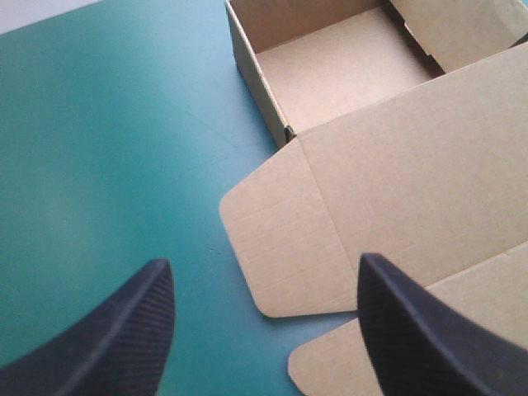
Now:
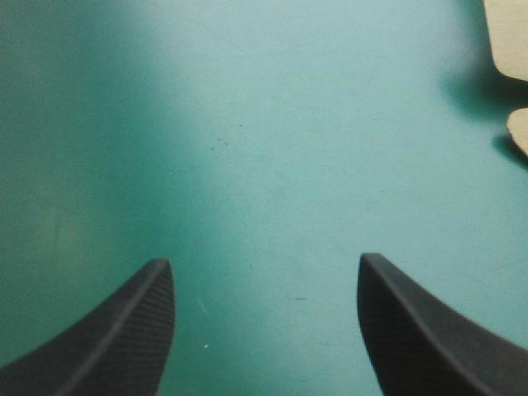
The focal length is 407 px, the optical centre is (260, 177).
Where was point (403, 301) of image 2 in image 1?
on the gripper
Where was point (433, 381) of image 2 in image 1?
on the gripper
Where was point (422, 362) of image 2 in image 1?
on the gripper
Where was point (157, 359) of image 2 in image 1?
on the gripper
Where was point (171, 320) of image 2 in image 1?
on the gripper
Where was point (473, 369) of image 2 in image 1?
on the gripper
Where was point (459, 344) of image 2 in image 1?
on the gripper
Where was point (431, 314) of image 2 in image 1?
on the gripper
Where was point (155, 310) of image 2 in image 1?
on the gripper
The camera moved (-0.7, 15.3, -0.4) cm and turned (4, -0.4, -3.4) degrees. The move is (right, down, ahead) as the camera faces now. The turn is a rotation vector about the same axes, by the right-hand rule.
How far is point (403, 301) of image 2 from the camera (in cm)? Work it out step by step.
In image 1: it moves with the camera, so can't triangulate
Depth: about 8.8 cm
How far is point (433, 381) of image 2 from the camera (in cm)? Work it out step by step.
In image 1: it moves with the camera, so can't triangulate
Depth: about 7.2 cm
